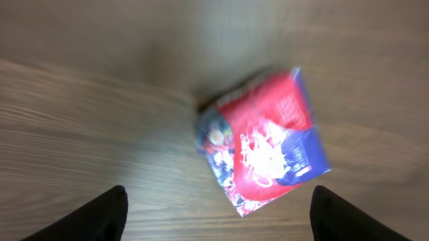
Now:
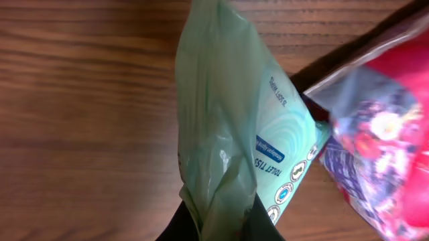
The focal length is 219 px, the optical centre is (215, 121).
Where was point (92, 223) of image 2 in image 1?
[64, 189]
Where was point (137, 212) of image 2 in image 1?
[97, 184]
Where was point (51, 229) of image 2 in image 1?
[33, 191]
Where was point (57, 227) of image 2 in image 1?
[37, 190]
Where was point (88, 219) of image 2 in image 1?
[62, 186]
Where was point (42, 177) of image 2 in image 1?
[36, 151]
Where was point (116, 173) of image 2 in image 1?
[87, 154]
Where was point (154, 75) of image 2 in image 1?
[119, 96]
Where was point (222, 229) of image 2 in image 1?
on the gripper
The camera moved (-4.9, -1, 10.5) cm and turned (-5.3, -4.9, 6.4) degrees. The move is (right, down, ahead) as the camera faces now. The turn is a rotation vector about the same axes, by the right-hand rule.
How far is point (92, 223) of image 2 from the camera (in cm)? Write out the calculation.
In image 1: (64, 189)
Lens distortion: small
Without the rotation = (64, 189) rotated by (5.3, 4.9, -6.4) degrees = (100, 179)
Parallax in y = 179 - 223 = -44 px
Pixels from centre = 179 - 121 = 58 px
Depth = (focal length * move down - pixels from centre * move ahead) / parallax = (219 * (-1) - 58 * 10.5) / (-44) = (-219 - 609) / (-44) = -828 / (-44) = 18.8 cm
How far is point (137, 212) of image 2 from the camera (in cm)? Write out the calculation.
In image 1: (97, 184)
Lens distortion: small
Without the rotation = (97, 184) rotated by (5.3, 4.9, -6.4) degrees = (129, 171)
Parallax in y = 171 - 212 = -41 px
Pixels from centre = 171 - 121 = 50 px
Depth = (focal length * move down - pixels from centre * move ahead) / parallax = (219 * (-1) - 50 * 10.5) / (-41) = (-219 - 525) / (-41) = -744 / (-41) = 18.1 cm
